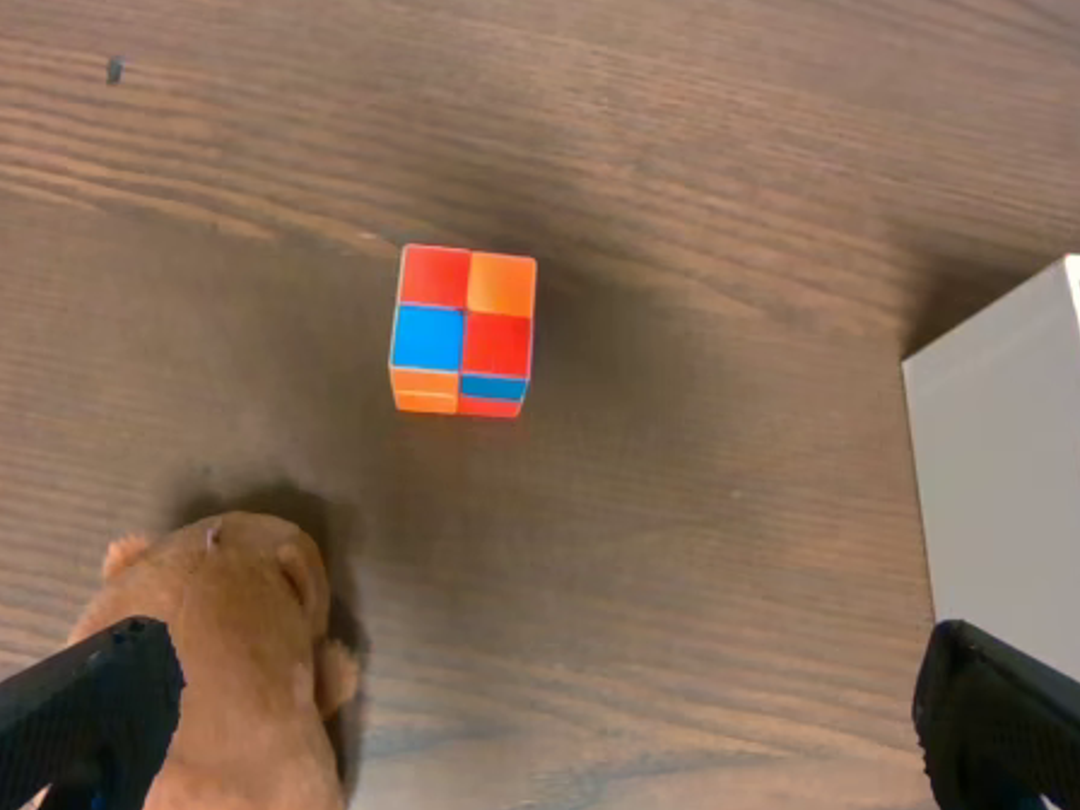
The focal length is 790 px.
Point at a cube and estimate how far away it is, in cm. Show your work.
Position in the image: (464, 324)
Opposite edges: (394, 326), (531, 337)
Size in pixels = sqrt((531 - 394)^2 + (337 - 326)^2) = 137 px
Actual size ≈ 4.9 cm
Distance from the camera = focal length * actual size / size in pixels = 790 * 4.9 / 137 = 28.3 cm
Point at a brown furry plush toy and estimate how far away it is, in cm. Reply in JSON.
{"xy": [227, 577], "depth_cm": 22.4}
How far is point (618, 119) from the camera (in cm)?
38.2
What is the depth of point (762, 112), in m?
0.39
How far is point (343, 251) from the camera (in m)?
0.34
